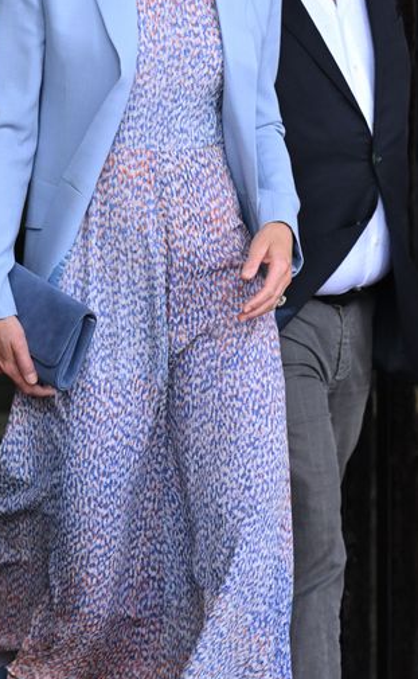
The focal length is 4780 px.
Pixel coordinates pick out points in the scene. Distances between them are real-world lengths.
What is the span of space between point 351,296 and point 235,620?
131 centimetres

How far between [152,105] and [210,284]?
1.02 feet

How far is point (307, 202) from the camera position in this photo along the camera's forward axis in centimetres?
853

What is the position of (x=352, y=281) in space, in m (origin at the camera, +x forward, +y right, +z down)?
(8.70, 0.26, -0.11)

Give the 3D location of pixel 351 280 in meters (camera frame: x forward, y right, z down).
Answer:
(8.69, 0.26, -0.11)

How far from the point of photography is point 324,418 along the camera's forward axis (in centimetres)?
872

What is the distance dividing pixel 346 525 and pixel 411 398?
0.34m

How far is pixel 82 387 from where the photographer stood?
785 cm

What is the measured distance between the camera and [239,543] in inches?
304

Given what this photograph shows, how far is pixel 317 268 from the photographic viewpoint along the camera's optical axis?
27.9 feet

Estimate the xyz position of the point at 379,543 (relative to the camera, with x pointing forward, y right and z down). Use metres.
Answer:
(10.12, 0.36, 0.43)

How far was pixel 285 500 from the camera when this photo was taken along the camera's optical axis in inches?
309

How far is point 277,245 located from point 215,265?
12cm

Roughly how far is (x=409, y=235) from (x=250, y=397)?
200cm

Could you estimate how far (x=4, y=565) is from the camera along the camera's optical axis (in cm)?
817

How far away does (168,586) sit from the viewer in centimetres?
802

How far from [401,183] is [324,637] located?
839 millimetres

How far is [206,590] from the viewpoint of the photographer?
7.81 metres
